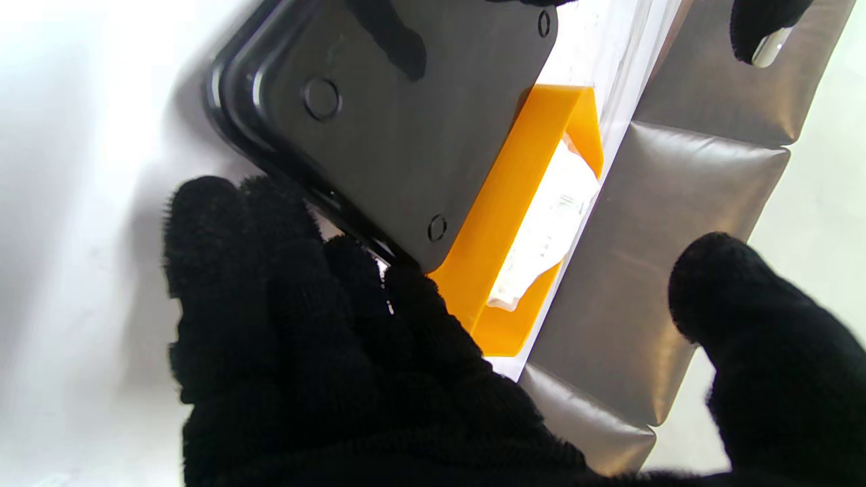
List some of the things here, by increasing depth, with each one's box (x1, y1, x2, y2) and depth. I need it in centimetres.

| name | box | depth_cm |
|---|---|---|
| orange plastic tray | [430, 85, 603, 356] | 19.9 |
| white plastic packet | [488, 136, 600, 311] | 24.8 |
| gray cushioned panel | [519, 363, 656, 475] | 46.6 |
| gray cushioned panel | [530, 122, 790, 425] | 50.2 |
| gray cushioned panel | [634, 0, 854, 147] | 51.6 |

